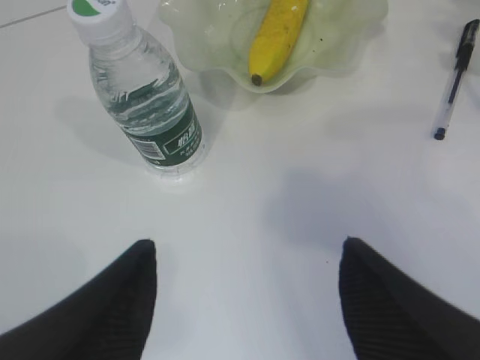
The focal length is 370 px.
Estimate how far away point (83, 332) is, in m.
0.07
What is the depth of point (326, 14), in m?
0.41
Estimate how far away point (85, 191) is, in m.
0.35
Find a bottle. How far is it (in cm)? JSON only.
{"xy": [145, 97], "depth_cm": 24.4}
